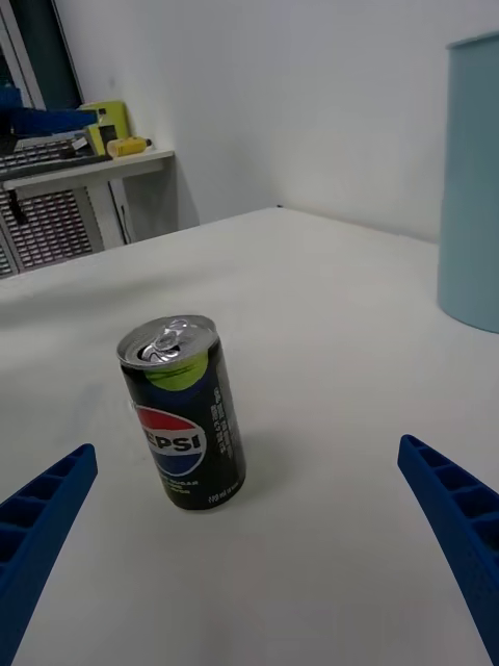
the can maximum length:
11.1 centimetres
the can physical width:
4.9 centimetres
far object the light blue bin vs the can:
The light blue bin
